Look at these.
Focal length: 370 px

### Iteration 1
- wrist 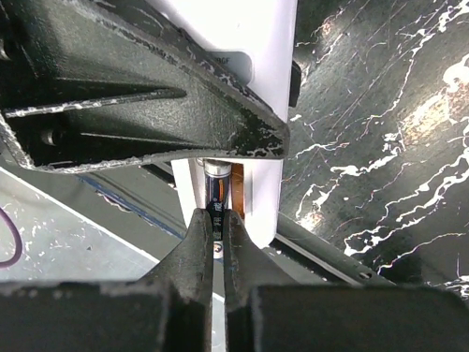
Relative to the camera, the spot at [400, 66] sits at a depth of 237 mm.
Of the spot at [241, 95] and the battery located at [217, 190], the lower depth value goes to the spot at [241, 95].
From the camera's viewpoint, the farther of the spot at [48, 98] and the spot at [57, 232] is the spot at [57, 232].

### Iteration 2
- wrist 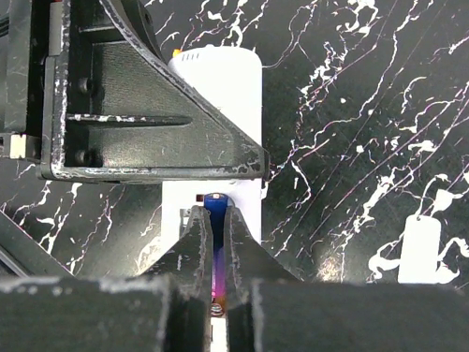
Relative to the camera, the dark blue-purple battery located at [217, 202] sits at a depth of 149 mm.
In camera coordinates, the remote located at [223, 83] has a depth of 160 mm.
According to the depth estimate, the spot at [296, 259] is 328 mm from the camera.
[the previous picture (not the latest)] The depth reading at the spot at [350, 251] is 351 mm.
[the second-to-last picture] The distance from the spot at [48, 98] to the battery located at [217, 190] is 64 mm.
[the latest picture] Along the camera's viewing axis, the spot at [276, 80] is 359 mm out.
